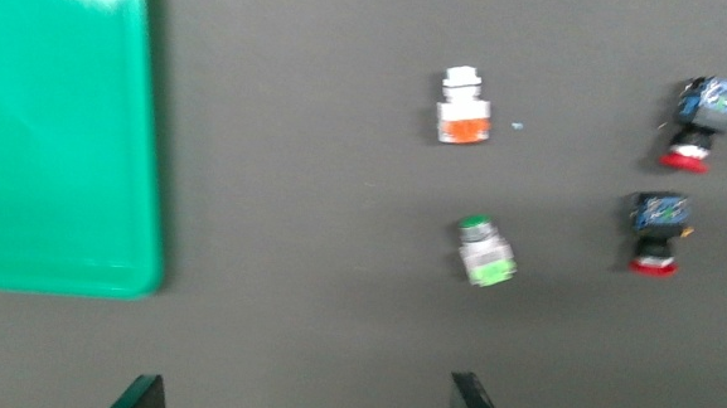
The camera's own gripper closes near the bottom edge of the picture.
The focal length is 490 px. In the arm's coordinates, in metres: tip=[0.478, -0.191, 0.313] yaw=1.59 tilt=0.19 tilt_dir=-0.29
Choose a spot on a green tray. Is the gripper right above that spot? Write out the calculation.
Green tray: pixel (47, 204)
Going straight down, the gripper lands at: (347, 198)
Offset right in the image: about -0.302 m
Offset up in the image: about -0.002 m
Image right, in the arm's axes = (cos(yaw), sin(yaw)) = (cos(1.59), sin(1.59)) = (-0.019, 1.000)
Image up, in the arm's axes = (-sin(yaw), cos(yaw)) = (-1.000, -0.019)
Move = offset right * image right + offset up * image up = -0.302 * (-0.019, 1.000) + (-0.002) * (-1.000, -0.019) = (0.008, -0.302) m
Goal = tip + move = (0.478, -0.191) + (0.008, -0.302) = (0.486, -0.493) m
Distance to move = sqrt(0.008^2 + (-0.302)^2) = 0.302 m
Lined up (within 0.02 m)? 0.302 >= 0.02, so no
